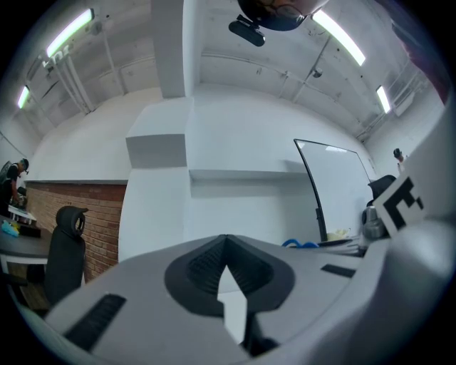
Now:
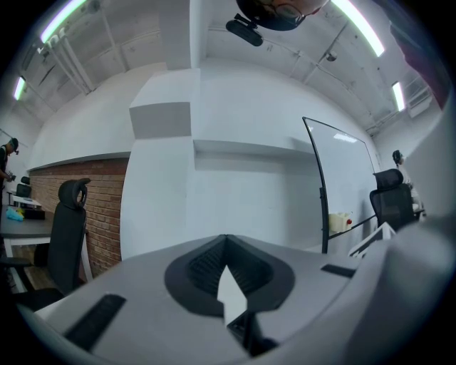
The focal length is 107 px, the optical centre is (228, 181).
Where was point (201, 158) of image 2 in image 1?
[197, 186]
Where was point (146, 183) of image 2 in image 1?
[143, 214]
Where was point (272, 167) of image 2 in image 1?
[267, 190]
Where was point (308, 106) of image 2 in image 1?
[298, 124]
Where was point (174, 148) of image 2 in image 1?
[171, 179]
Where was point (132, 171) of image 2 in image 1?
[129, 201]
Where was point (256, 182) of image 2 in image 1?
[253, 207]
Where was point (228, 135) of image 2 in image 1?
[222, 163]
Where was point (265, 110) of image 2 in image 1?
[257, 135]
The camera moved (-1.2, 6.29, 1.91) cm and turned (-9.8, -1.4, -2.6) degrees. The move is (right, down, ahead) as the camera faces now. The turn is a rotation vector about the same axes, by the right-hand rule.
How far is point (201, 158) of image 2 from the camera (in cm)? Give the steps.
Match in image 1: (197, 186)
Lens distortion: small
Corrected for the turn = (197, 186) rotated by (9.8, 1.4, 2.6) degrees = (200, 166)
Shift in y = 166 - 158 = 8 px, too small to triangulate
Estimated depth ~ 78.6 cm
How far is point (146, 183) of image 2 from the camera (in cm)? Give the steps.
Match in image 1: (143, 214)
Lens distortion: too large to triangulate
Estimated depth ~ 51.2 cm
